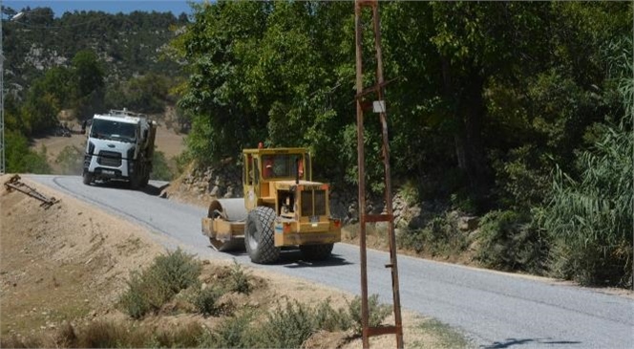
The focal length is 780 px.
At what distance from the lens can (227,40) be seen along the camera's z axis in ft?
101

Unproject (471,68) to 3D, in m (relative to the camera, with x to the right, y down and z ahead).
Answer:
(4.19, -2.88, 21.23)

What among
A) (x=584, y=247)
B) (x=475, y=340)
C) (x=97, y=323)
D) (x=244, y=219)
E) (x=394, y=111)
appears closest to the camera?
(x=475, y=340)

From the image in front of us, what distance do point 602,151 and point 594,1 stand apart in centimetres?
408

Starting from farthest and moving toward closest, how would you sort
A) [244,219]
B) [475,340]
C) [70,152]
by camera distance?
[70,152], [244,219], [475,340]

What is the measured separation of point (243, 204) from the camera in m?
18.2

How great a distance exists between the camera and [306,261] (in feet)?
55.6

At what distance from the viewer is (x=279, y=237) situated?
15461 millimetres

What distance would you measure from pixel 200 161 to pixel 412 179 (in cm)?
1249

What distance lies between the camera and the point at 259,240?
52.4 ft

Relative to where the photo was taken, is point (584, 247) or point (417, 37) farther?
point (417, 37)

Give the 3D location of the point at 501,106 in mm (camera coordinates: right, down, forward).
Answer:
(4705, -1726, 19906)

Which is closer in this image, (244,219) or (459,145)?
(244,219)

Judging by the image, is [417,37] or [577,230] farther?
[417,37]

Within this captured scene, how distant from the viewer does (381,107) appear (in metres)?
7.71

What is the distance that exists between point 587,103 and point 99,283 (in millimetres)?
11556

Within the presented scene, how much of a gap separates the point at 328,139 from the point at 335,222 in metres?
8.39

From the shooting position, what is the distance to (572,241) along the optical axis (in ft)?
47.6

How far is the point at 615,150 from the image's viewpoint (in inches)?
565

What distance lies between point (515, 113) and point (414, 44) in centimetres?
309

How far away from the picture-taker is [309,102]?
80.4ft

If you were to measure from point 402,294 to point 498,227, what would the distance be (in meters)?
5.78

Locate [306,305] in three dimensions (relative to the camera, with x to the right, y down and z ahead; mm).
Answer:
(-150, 1962, 11727)
